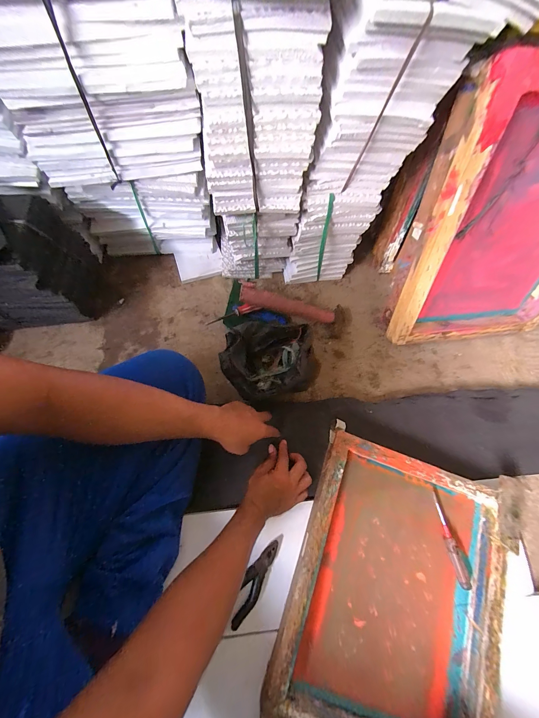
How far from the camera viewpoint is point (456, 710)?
17.17 inches

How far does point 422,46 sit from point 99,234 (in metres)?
0.664

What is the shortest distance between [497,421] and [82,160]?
38.08 inches

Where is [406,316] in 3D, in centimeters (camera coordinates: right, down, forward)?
(30.4, -9.6, 59.8)

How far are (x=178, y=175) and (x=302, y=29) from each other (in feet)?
0.982

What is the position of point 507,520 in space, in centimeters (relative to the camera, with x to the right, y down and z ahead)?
(44.7, 30.3, 50.5)

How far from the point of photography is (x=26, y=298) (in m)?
0.511

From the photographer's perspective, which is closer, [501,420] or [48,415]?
[48,415]

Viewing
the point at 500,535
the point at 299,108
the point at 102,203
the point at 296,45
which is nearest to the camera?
the point at 296,45

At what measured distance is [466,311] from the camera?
65.2 cm

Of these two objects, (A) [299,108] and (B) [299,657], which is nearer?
(A) [299,108]

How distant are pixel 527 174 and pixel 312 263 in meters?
0.395

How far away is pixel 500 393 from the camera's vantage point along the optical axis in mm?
621

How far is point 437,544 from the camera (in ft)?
1.701

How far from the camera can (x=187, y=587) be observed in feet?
1.173

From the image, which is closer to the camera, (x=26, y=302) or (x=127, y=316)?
(x=26, y=302)

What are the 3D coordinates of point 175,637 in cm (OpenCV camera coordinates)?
(-10.7, 31.9, 30.7)

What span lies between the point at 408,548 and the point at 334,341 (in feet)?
1.470

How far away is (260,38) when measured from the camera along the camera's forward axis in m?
0.299

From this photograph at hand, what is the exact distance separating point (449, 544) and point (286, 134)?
0.757 m

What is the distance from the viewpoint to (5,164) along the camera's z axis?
0.474 m

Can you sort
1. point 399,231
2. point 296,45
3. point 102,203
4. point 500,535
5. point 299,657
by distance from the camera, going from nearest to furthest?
point 296,45 → point 299,657 → point 500,535 → point 102,203 → point 399,231

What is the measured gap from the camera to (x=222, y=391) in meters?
0.597
